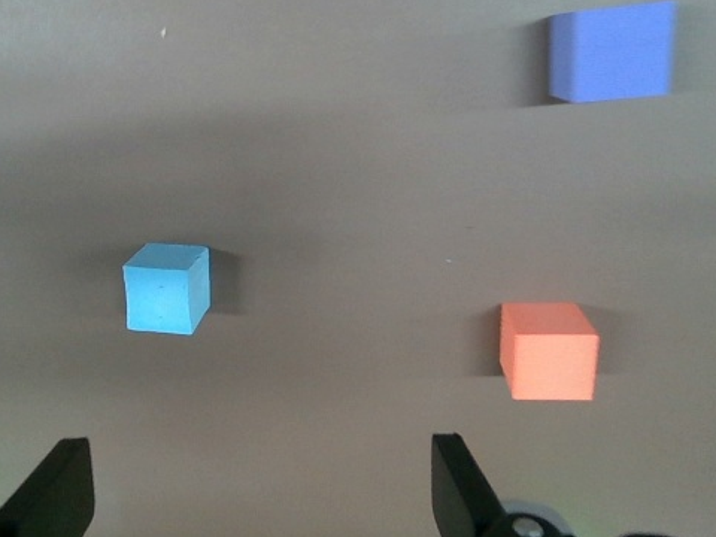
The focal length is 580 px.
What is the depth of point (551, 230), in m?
0.48
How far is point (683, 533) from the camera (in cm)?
56.1
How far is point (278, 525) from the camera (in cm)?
63.1
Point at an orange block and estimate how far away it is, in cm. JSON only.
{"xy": [546, 337], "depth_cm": 45.7}
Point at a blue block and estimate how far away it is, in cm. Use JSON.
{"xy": [610, 54], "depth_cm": 37.9}
